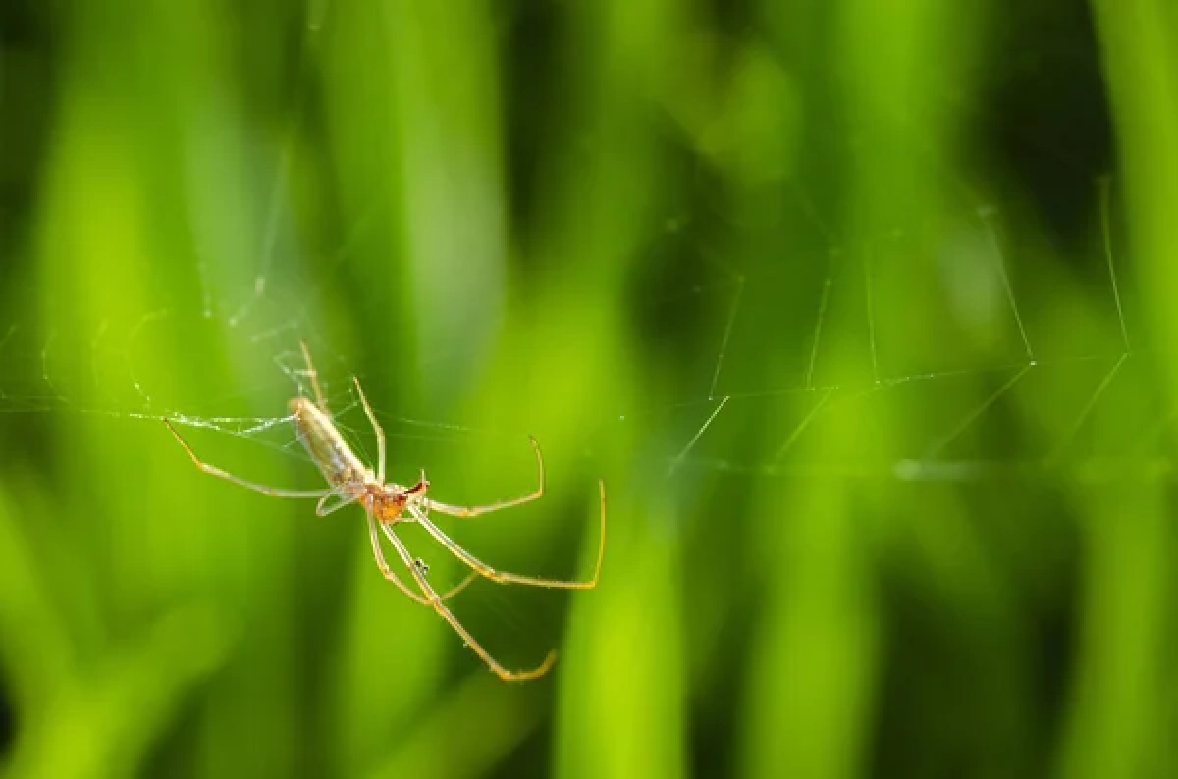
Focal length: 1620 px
Input: Distance of the spider from the lens (millimetres)? Tell me briefly.
Output: The spider appears at a camera distance of 107 millimeters.
